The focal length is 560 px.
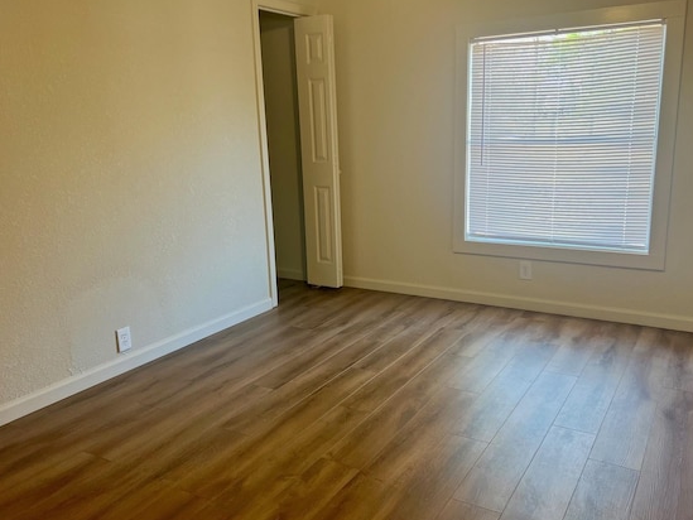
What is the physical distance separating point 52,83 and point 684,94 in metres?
3.52

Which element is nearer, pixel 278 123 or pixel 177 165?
pixel 177 165

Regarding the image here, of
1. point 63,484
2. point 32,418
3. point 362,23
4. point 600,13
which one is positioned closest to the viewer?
point 63,484

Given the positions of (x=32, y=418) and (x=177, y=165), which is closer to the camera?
(x=32, y=418)

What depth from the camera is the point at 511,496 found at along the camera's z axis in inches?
80.4

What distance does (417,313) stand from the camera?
4149 mm

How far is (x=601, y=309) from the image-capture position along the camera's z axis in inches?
151

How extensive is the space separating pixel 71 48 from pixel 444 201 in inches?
105

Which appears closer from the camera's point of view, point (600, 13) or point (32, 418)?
point (32, 418)

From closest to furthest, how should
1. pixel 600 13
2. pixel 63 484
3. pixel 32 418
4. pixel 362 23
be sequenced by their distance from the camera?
pixel 63 484 → pixel 32 418 → pixel 600 13 → pixel 362 23

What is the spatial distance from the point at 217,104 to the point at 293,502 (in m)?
2.62

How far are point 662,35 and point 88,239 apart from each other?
11.6 feet

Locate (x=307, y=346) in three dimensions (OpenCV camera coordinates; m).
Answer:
(-0.25, 0.55, 3.58)

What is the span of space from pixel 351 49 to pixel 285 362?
258 cm

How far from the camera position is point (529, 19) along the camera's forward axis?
3.69 m

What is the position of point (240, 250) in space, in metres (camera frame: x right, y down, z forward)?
(-0.76, -0.07, 4.04)

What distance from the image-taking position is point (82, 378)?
3.05 m

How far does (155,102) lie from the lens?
130 inches

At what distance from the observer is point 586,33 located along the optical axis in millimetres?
3557

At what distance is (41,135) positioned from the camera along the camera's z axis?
8.96ft

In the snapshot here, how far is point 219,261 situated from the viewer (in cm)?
387

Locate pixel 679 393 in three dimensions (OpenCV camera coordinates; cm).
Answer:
(168, 67, 277)

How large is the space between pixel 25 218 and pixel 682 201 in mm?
3701
